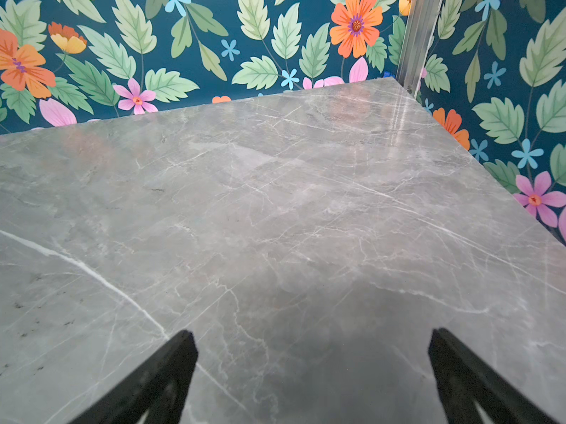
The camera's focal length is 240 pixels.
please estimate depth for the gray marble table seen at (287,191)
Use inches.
Roughly 10.0 inches.
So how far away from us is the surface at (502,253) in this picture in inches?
Roughly 7.0 inches.
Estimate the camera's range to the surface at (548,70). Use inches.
Roughly 8.1 inches.
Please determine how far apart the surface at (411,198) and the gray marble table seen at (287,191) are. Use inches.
Roughly 5.0 inches.
